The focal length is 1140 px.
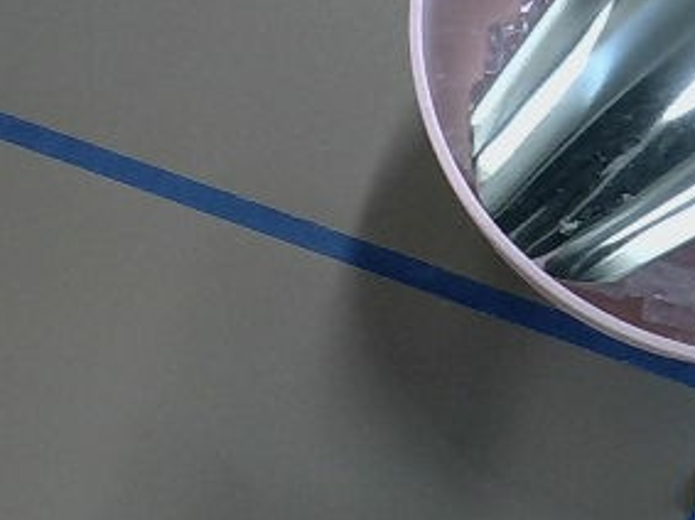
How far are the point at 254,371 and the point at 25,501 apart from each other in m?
0.094

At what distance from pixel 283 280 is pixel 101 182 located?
7.8cm

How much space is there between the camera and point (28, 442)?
1.331ft

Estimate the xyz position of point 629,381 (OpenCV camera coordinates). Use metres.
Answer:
(0.099, 0.042, 0.394)

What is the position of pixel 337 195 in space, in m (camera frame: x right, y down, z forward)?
(-0.004, -0.023, 0.420)

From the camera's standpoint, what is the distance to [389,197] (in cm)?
41.8

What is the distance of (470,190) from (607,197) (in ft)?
0.164

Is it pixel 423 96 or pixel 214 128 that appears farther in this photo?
pixel 214 128

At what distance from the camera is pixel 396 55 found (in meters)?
0.432

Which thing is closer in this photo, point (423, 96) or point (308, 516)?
point (423, 96)

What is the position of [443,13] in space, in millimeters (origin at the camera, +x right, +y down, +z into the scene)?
(30, -75, 360)

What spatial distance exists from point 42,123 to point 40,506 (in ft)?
0.471

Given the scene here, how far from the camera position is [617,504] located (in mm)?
384

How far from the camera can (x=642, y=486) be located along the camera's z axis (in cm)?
38.4

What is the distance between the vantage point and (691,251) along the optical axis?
1.150ft

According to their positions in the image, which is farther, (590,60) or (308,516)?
(308,516)

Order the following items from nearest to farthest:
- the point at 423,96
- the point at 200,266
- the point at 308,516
1. the point at 423,96
2. the point at 308,516
3. the point at 200,266

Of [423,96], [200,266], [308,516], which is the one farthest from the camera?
[200,266]

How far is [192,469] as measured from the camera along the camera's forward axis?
0.398 m

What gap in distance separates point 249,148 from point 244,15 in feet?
0.171

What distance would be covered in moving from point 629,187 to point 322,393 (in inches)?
5.11

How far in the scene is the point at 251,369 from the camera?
15.98 inches

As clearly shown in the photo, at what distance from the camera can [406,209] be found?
416mm
